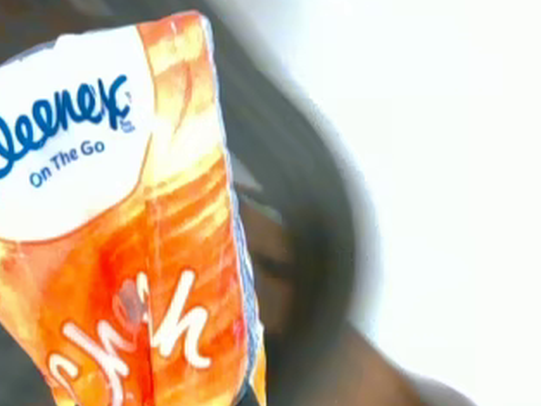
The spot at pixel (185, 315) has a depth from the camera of 7.8 cm.
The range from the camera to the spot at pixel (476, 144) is 43.8 cm.
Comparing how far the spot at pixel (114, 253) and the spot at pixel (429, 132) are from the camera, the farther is the spot at pixel (429, 132).
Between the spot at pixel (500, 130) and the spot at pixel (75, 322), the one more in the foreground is the spot at pixel (75, 322).
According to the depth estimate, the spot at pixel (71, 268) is 7.5 cm from the camera.
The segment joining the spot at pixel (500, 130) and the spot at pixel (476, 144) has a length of 2.0 cm.
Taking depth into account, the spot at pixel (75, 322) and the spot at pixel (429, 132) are 40.9 cm apart.
